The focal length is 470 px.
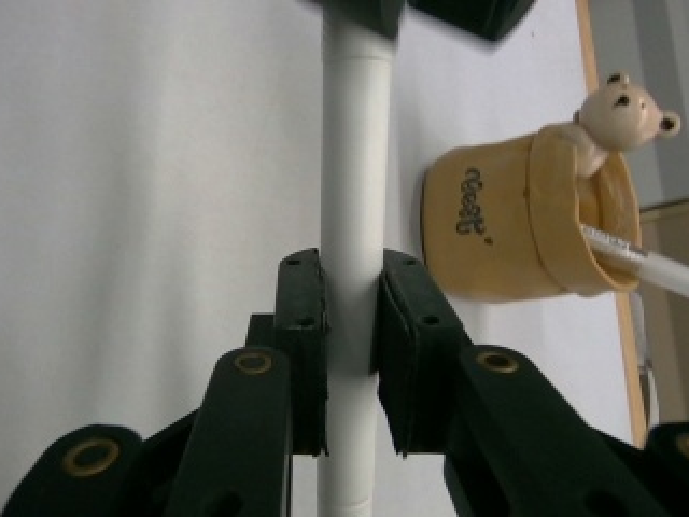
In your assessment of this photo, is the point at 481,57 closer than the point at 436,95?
No

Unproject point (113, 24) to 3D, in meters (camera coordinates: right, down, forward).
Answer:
(-0.079, -0.080, 0.153)

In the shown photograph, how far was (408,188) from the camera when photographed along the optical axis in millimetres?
245

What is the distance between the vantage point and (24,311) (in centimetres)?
12.1

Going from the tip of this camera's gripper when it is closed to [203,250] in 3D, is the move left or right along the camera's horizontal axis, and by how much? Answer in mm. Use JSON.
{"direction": "left", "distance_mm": 49}

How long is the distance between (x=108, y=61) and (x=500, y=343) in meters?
0.24

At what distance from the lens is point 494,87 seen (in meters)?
0.33

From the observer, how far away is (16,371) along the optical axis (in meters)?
0.12

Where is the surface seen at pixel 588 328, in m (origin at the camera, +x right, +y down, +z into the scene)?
(0.179, 0.052, 0.359)

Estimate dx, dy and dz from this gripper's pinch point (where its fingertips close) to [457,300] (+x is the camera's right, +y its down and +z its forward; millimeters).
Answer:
(60, 16, 143)

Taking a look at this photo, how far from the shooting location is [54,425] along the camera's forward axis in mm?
122

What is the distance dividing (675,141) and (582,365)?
4.068 ft

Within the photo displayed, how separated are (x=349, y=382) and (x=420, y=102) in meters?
0.21

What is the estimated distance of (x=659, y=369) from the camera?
50.86 inches

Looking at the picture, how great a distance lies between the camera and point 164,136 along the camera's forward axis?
158mm

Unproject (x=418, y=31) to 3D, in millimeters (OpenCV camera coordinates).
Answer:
(43, -134, 280)

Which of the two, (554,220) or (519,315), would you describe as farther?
(519,315)

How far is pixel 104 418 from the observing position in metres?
0.13

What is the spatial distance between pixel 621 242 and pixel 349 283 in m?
0.18

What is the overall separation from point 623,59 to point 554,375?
1.43m

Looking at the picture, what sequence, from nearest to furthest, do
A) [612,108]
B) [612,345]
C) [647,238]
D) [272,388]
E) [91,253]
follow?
[272,388] → [91,253] → [612,108] → [612,345] → [647,238]

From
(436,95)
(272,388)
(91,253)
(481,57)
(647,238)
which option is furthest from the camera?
(647,238)

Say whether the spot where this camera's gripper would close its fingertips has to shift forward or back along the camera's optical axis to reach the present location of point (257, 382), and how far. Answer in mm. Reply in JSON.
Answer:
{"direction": "back", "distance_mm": 49}

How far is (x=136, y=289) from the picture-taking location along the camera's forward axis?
14.3 cm

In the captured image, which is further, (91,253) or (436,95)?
(436,95)

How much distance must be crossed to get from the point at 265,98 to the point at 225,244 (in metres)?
0.07

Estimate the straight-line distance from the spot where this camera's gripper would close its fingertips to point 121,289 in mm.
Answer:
74
